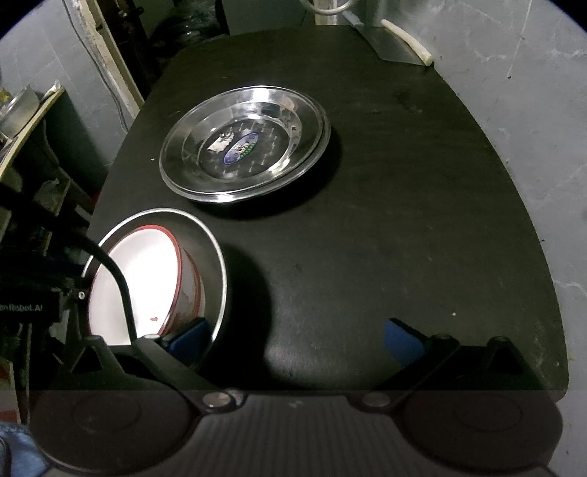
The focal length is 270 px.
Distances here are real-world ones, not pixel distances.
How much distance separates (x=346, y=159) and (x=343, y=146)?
1.9 centimetres

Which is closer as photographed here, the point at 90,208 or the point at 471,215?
the point at 471,215

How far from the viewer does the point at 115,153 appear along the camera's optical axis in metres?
0.95

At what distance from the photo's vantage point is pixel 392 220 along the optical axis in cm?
21.3

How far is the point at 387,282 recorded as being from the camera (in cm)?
19.1

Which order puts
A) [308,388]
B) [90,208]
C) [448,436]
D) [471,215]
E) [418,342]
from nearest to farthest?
[448,436]
[418,342]
[308,388]
[471,215]
[90,208]

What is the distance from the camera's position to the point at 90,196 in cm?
103.9

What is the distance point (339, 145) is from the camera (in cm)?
25.3

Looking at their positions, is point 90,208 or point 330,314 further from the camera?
point 90,208

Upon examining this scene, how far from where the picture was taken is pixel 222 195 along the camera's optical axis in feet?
0.66

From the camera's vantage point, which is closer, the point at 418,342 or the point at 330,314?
the point at 418,342

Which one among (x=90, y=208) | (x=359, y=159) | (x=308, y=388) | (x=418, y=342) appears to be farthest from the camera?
(x=90, y=208)

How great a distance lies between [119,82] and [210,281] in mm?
1001

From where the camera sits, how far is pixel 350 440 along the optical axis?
42 millimetres

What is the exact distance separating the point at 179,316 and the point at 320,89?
1.027 ft

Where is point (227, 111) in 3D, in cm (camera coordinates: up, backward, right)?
(16.0, -26.6, -7.8)

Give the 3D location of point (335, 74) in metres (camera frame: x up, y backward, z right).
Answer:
(0.255, -0.320, 0.055)

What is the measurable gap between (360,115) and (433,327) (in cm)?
23.4

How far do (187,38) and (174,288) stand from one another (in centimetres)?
178.4

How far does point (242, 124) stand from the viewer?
0.874 ft

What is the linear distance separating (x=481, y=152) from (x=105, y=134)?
4.064ft

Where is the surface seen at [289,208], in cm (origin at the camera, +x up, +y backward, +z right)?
(3.9, -22.6, -0.6)

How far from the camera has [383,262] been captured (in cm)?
19.8
